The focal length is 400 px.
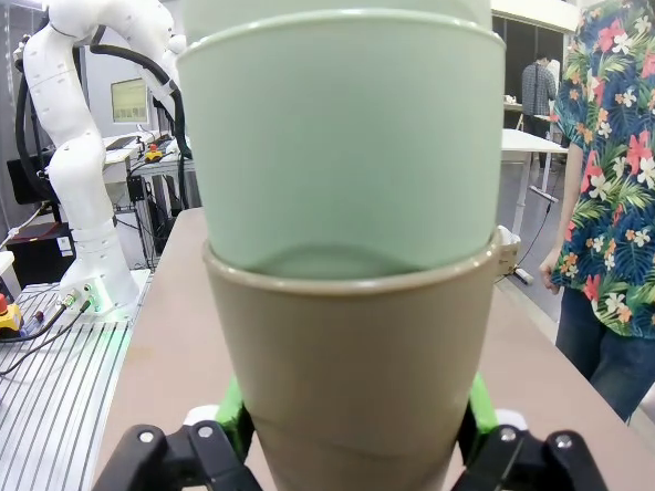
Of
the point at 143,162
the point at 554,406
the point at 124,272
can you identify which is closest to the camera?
the point at 554,406

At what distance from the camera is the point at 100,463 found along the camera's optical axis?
1.102 ft

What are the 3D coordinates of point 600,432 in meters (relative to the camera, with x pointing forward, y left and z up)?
(0.344, -0.313, -0.214)

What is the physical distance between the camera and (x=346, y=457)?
3.44 inches

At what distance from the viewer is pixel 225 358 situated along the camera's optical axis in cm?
50.4

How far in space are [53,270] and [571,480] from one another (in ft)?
8.375

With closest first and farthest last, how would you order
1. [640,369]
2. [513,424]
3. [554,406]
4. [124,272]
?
[513,424] < [554,406] < [640,369] < [124,272]

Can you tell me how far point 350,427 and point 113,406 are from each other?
0.455 metres

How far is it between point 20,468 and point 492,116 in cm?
73.8

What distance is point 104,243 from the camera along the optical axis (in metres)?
0.791

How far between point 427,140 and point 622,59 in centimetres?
70.9

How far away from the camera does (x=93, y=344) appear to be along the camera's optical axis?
0.730 metres

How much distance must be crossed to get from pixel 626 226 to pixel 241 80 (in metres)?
0.714

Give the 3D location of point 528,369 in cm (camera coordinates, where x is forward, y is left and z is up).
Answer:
(45.7, -26.2, -16.2)

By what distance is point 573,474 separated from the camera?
0.069 m

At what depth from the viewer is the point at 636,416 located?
1.278 meters

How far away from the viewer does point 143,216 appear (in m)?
2.356

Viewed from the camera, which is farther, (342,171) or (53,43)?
(53,43)

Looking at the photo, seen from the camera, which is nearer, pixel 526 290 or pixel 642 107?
pixel 642 107

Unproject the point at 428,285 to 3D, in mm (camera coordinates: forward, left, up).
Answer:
(70, -18, -7)

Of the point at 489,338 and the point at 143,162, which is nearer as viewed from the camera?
the point at 489,338

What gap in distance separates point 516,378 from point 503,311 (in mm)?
157

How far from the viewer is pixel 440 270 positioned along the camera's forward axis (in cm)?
7.2
